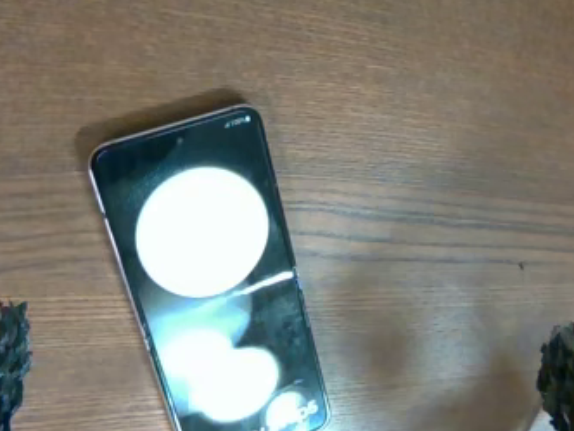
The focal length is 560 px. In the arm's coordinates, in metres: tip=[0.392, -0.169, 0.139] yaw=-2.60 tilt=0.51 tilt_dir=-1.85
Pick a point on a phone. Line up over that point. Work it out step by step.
Phone: pixel (182, 175)
Going straight down, the gripper lands at: (159, 194)
Error right in the picture ≈ 0.009 m
Error up in the picture ≈ 0.007 m
Picture right, in the arm's axes = (cos(yaw), sin(yaw)) = (cos(-2.60), sin(-2.60)) = (-0.857, -0.516)
Picture up, in the arm's axes = (-sin(yaw), cos(yaw)) = (0.516, -0.857)
Move = error right × picture right + error up × picture up = 0.009 × (-0.857, -0.516) + 0.007 × (0.516, -0.857) = (-0.004, -0.011) m
Target = tip + move = (0.392, -0.169) + (-0.004, -0.011) = (0.388, -0.180) m
Distance to move = √((-0.004)² + (-0.011)²) = 0.012 m
Lined up before the move (within 0.02 m)? 0.012 < 0.02, so yes
